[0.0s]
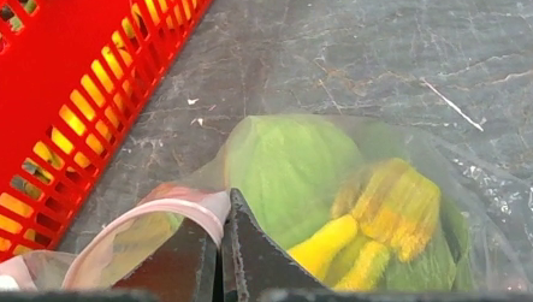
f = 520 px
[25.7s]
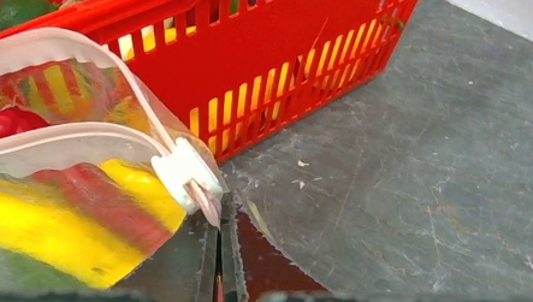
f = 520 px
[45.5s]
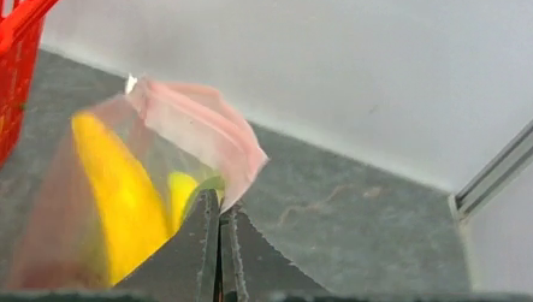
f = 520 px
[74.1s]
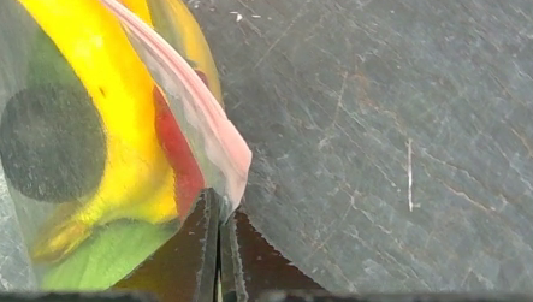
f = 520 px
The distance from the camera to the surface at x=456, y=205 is 50.4 cm.
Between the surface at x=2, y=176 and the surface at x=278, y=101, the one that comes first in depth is the surface at x=2, y=176.
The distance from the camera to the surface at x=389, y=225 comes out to 47.9 cm.
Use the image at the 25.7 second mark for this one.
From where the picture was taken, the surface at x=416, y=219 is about 47.9 cm away.
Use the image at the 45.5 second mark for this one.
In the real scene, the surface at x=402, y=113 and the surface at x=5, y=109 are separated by 53.9 cm, point to point.
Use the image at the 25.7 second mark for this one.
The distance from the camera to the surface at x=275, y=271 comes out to 8.7 cm.
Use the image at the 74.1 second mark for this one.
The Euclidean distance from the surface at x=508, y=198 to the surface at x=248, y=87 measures 27.4 cm.
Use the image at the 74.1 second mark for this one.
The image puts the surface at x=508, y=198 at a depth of 52.1 cm.
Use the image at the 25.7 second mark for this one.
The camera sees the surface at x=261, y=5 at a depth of 35.0 cm.
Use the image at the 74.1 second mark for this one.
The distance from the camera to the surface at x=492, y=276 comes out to 49.3 cm.
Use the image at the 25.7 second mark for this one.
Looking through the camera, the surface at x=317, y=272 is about 43.9 cm away.
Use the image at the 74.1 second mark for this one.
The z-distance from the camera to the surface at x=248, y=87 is 47.9 cm.
